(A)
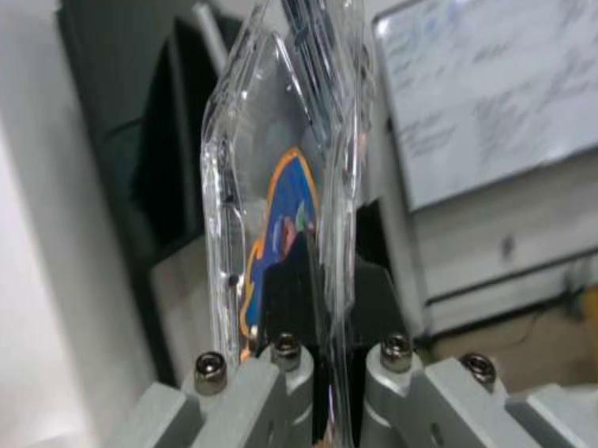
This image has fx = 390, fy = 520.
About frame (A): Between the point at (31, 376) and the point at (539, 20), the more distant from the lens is the point at (539, 20).
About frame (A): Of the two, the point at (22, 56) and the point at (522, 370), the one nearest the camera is the point at (22, 56).
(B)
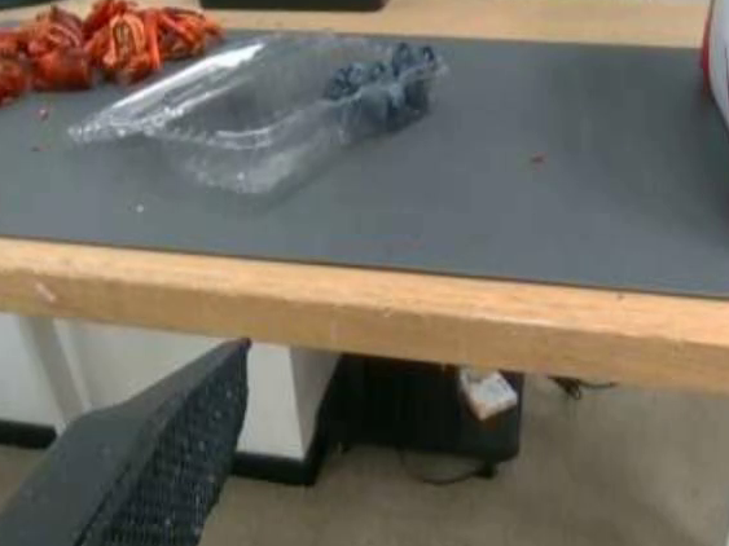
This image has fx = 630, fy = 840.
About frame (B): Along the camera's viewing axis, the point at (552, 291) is 0.30 meters out.
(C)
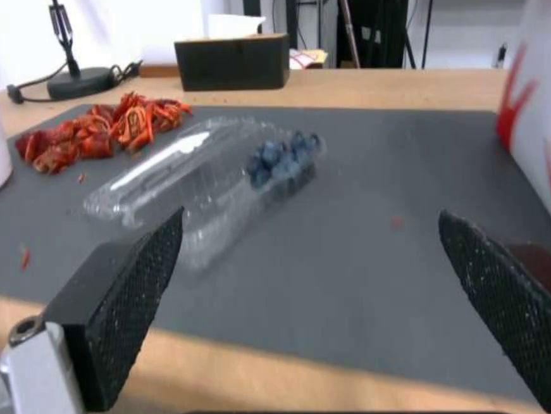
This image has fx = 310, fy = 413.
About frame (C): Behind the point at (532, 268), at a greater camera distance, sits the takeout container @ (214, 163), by 0.30 meters.
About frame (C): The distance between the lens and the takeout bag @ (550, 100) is 0.24 meters.
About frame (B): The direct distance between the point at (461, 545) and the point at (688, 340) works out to 0.97 meters.
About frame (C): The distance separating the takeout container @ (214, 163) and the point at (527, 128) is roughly 0.33 meters.
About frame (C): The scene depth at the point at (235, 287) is 0.24 meters.
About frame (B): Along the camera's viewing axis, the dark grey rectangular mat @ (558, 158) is 0.42 meters out.
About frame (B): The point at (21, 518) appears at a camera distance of 0.08 meters.
